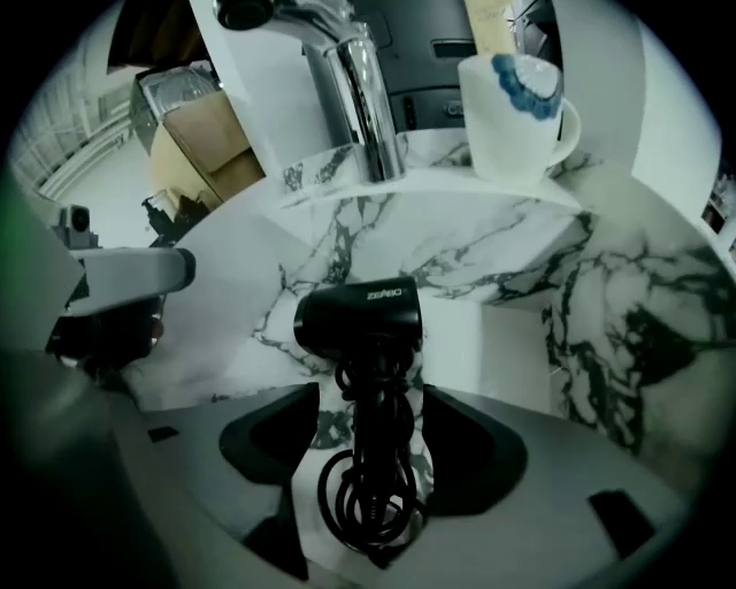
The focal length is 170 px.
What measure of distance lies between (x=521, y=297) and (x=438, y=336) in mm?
101

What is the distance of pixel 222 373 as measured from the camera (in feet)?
0.675

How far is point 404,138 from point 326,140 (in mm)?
725

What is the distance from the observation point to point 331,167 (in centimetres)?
19.5

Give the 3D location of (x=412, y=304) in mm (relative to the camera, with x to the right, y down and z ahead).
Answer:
(33, 5, 130)

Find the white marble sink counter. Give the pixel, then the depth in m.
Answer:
[482,265], 0.144 m

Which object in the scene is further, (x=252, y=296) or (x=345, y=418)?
(x=252, y=296)

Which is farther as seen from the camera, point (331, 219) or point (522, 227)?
point (331, 219)

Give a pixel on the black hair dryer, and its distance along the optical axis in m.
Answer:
[355, 316], 0.136 m

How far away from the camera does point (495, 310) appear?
0.577ft

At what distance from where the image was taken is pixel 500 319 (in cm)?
16.8

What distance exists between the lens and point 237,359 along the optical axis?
0.709 feet

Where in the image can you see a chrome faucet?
(355, 91)

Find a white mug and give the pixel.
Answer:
(518, 102)

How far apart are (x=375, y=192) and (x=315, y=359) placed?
18.6cm

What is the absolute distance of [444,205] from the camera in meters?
0.119

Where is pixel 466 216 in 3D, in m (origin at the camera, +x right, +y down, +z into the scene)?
(0.076, -0.064, 0.119)

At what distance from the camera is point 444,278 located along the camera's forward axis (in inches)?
6.93

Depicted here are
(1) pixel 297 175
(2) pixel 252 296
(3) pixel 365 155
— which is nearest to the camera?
(3) pixel 365 155

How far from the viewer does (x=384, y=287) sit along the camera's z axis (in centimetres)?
14.4

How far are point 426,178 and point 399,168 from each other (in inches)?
1.13
